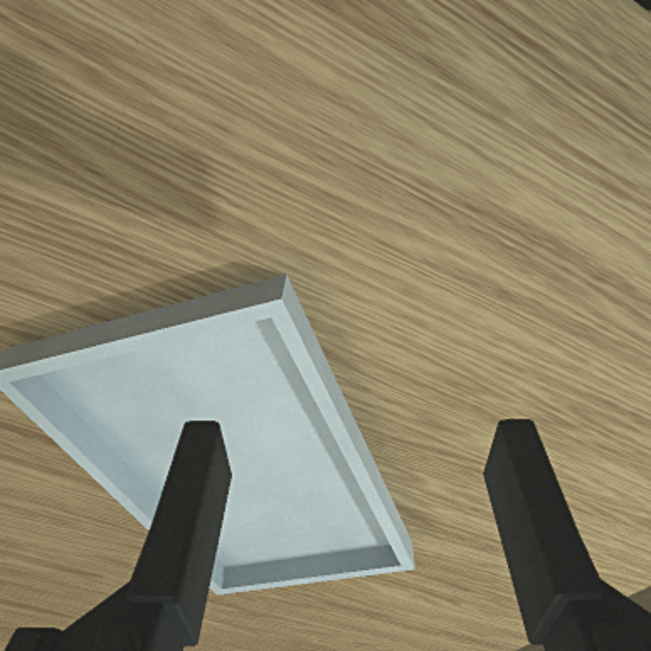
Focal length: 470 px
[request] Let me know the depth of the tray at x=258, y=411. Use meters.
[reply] about 0.242 m
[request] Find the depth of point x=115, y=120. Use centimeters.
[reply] about 15.2 cm
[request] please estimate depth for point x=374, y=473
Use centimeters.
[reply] about 26.3 cm
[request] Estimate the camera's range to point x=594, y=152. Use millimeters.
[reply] about 151 mm
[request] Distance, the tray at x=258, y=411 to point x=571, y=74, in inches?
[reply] about 7.7 in
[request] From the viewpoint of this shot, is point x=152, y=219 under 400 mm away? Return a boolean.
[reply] true
